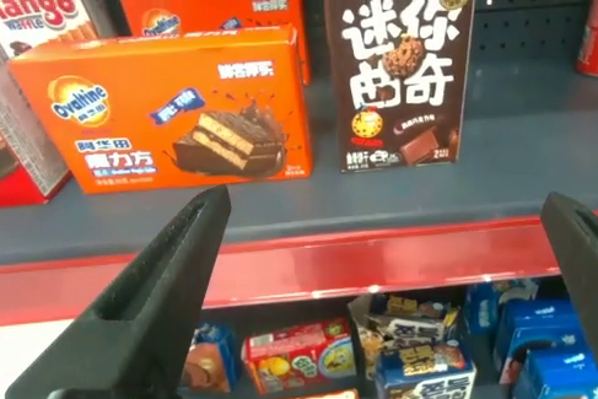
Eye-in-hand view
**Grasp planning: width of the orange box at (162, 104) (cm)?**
10.1 centimetres

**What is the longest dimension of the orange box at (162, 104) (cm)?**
My estimate is 17.6 centimetres.

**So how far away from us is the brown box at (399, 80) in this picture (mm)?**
Its depth is about 266 millimetres.

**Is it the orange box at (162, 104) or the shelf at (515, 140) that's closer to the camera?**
I'd say the orange box.

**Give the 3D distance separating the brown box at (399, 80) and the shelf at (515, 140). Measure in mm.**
126 millimetres or so.

